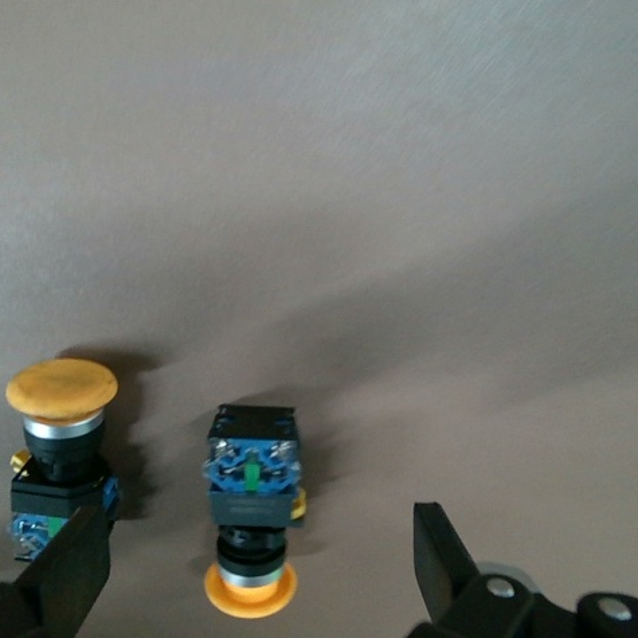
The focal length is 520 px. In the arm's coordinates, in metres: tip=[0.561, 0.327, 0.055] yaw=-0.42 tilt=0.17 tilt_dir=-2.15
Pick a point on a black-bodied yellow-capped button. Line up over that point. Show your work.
Black-bodied yellow-capped button: at (251, 516)
Going straight down, the gripper lands at: (268, 458)
Gap right in the picture ≈ -0.007 m
Gap up in the picture ≈ -0.025 m
Picture right, in the arm's axes = (cos(yaw), sin(yaw)) = (cos(-0.42), sin(-0.42)) = (0.913, -0.408)
Picture up, in the arm's axes = (-sin(yaw), cos(yaw)) = (0.408, 0.913)
Move = gap right × picture right + gap up × picture up = -0.007 × (0.913, -0.408) + (-0.025) × (0.408, 0.913) = (-0.017, -0.020) m
Goal = tip + move = (0.561, 0.327) + (-0.017, -0.020) = (0.544, 0.307) m
Distance to move = √((-0.017)² + (-0.020)²) = 0.026 m
Lined up before the move (within 0.02 m)? 0.026 ≥ 0.02, so no
